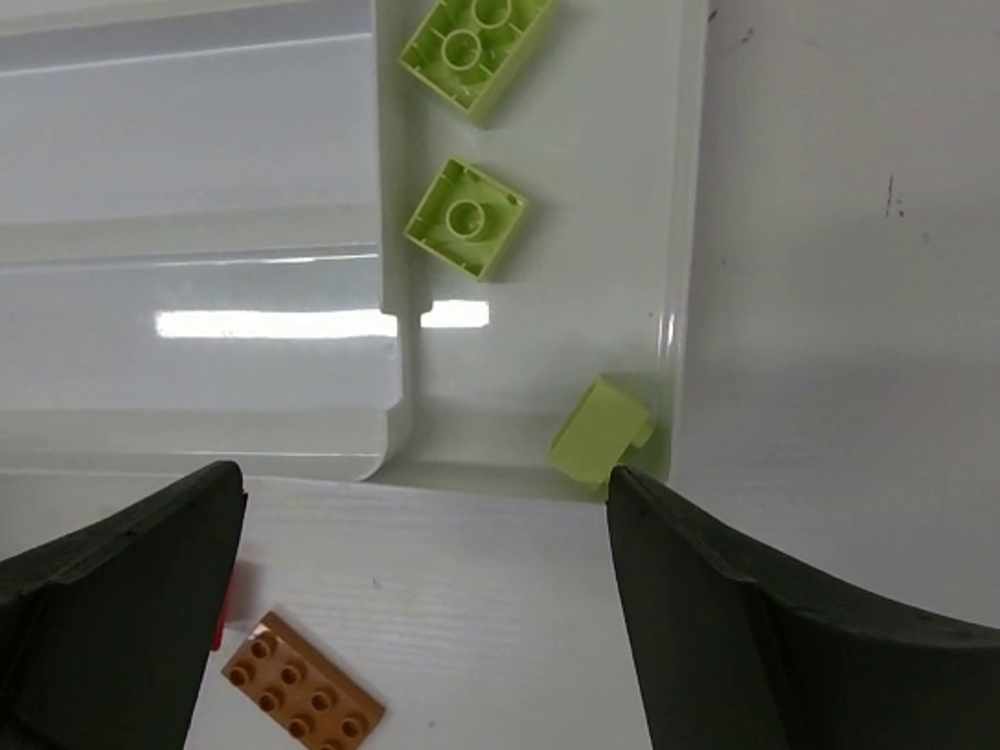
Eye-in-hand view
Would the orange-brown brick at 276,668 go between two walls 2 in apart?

Yes.

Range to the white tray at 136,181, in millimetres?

Estimated at 287 mm.

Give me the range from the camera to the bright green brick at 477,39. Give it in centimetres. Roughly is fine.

About 24 cm from the camera.

